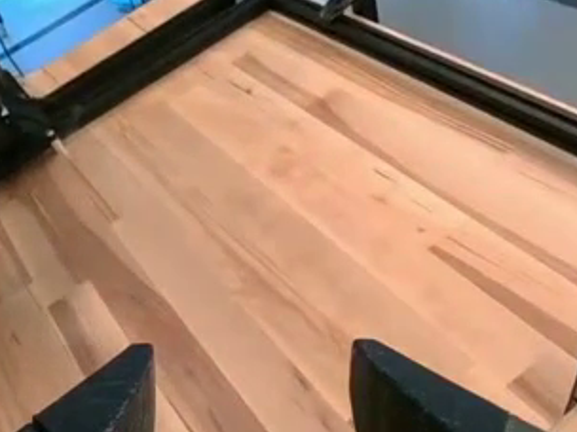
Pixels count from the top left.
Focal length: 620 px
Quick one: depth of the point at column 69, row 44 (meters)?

2.763

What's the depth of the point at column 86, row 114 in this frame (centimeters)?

70.8

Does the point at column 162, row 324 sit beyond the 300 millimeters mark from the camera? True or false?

True

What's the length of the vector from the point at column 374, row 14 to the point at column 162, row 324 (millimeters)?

454

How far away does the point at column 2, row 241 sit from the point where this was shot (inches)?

23.5

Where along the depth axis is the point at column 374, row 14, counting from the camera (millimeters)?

744

